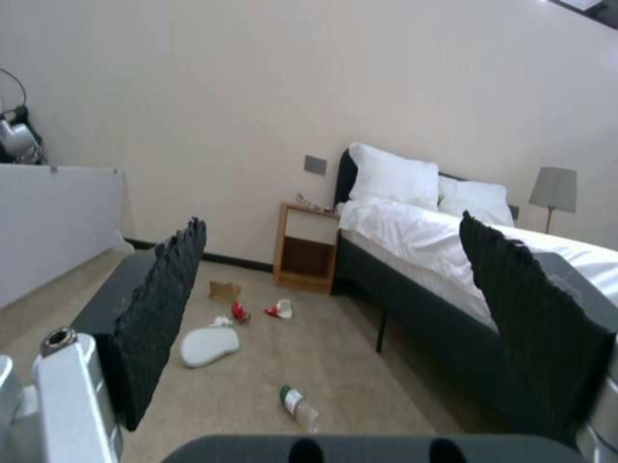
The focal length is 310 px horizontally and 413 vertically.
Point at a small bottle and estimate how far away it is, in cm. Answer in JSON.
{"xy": [293, 400], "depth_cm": 100.3}
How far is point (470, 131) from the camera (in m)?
2.785
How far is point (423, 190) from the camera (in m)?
2.430
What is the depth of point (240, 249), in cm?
249.4
